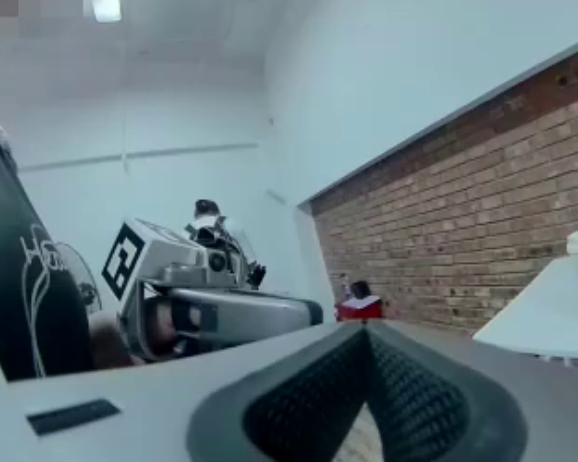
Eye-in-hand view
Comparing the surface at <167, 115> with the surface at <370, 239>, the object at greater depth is the surface at <167, 115>.
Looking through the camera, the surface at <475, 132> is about 93.2 centimeters away.
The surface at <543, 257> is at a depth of 77.8 centimeters.
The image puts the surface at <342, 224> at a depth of 218.3 centimeters.
